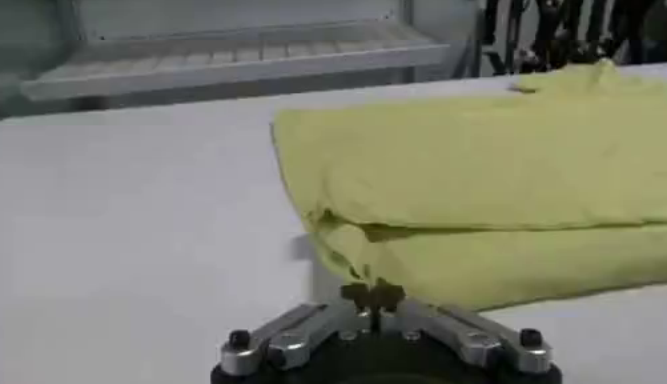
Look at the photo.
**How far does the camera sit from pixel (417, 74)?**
1.240 m.

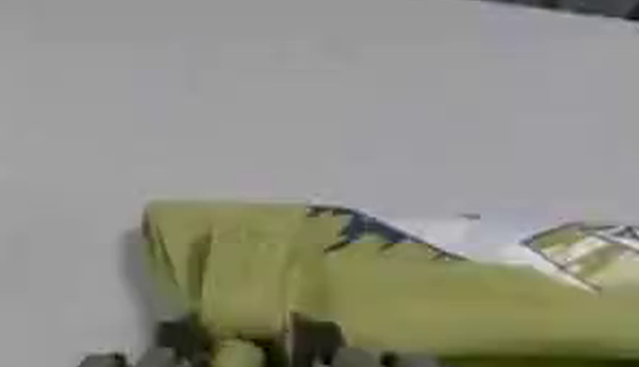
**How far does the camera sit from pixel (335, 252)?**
0.261 m.

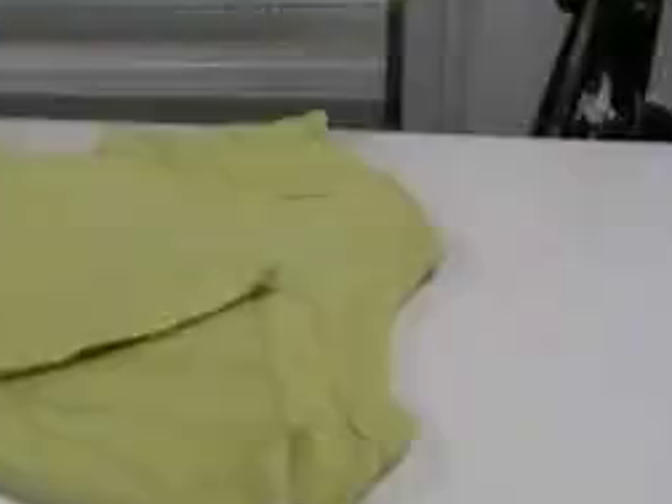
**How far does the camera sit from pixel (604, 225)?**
0.438 m.

